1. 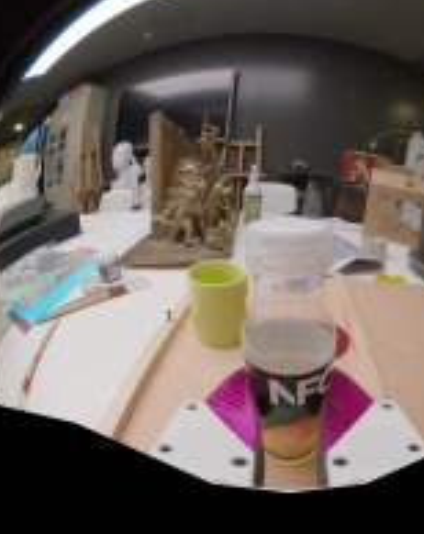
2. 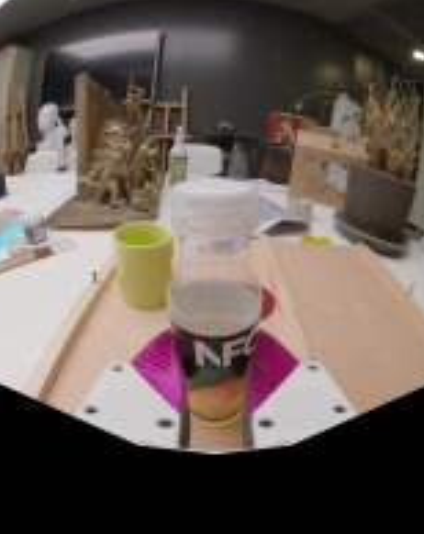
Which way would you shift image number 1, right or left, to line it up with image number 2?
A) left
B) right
A) left

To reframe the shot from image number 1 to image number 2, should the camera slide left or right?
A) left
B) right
B) right

